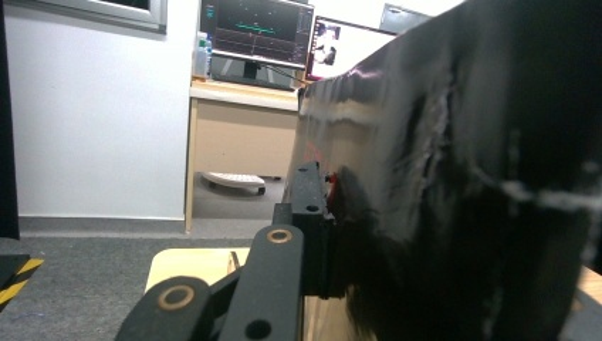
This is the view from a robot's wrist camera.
the depth at the monitor near column 254, row 36? (Unit: m) Leave out the unit. 1.67
How far apart, point to point, are the monitor near column 254, row 36 and the surface at column 53, row 39? (Unit: m) Leave out the unit. 0.89
The surface at column 203, row 81 — depth? (Unit: m) Leave out the unit. 1.38
How far does the surface at column 145, row 210 lie from the point of view of this shot? (Unit: m) Leave out the unit. 1.44
Which is at a greater distance from the camera, the surface at column 335, row 58 or the surface at column 53, row 39? surface at column 335, row 58
Is the gap between the camera and the surface at column 210, row 24 smaller than 3 m? Return a boolean. True
